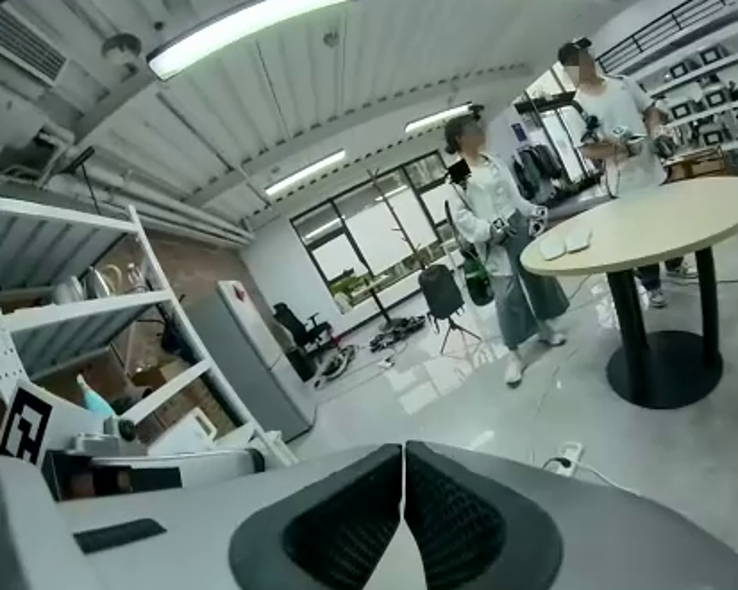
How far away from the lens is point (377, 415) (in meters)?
2.00

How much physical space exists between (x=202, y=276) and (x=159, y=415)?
2.17 m

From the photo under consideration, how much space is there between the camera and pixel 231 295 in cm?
228.5

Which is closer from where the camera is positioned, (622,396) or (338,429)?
(622,396)

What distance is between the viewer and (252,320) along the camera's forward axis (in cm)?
245.7

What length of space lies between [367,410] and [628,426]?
1.85 meters

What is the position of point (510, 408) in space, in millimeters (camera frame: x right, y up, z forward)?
(760, -619, 1273)

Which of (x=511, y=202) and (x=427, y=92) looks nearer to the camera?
(x=511, y=202)

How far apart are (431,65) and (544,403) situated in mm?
3835

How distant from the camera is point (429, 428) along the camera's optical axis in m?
1.52

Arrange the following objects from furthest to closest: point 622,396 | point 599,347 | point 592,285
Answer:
point 592,285
point 599,347
point 622,396

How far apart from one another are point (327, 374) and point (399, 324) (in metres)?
1.15

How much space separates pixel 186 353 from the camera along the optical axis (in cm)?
179.8

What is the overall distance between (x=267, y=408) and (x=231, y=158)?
277.6cm

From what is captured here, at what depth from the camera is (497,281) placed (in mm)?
1479

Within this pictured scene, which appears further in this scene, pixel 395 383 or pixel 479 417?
pixel 395 383

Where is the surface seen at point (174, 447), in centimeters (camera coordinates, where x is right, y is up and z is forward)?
(-82.0, -60.8, 90.9)

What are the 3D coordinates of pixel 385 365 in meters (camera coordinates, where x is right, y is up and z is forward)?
(0.164, -0.759, 2.841)

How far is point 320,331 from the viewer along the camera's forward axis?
15.490ft

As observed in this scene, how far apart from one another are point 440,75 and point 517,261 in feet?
10.87

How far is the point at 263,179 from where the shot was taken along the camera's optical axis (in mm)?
3898

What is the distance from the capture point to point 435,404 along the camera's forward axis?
172.1cm

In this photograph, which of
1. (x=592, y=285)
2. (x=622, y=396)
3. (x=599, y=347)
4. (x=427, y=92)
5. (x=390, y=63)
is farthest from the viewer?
(x=427, y=92)
